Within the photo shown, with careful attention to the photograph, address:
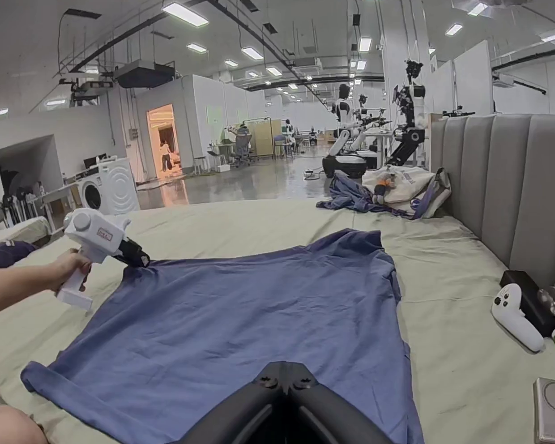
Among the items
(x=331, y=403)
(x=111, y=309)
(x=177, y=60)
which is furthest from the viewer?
(x=177, y=60)

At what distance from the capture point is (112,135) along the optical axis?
6.700m

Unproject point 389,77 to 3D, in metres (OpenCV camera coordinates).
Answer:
(2.504, -3.435, 4.981)

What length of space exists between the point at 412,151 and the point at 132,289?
262.4 centimetres

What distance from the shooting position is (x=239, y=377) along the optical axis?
28.1 centimetres

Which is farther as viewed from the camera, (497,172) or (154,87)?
(154,87)

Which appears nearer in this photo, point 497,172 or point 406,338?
point 406,338

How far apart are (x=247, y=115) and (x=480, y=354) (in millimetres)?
7937

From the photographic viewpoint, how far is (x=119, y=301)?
0.463 m

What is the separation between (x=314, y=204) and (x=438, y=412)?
89.5cm

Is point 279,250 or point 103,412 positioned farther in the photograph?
point 279,250

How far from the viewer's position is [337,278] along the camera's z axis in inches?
18.36

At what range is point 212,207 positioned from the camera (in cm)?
116.7

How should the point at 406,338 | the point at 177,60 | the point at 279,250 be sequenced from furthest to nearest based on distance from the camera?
the point at 177,60 → the point at 279,250 → the point at 406,338

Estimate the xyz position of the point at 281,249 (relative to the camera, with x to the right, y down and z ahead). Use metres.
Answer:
(0.010, 0.069, 0.640)

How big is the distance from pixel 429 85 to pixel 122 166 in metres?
4.694

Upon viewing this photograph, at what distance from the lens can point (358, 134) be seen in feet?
13.031

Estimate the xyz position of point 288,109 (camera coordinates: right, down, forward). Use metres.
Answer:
(0.313, -3.330, 7.143)

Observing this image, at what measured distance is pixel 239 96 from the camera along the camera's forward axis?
7.290 m

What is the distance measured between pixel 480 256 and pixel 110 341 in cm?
79.6

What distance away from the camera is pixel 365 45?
225.54 inches

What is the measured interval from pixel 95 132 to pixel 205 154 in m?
3.588

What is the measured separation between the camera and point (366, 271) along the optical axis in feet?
1.541
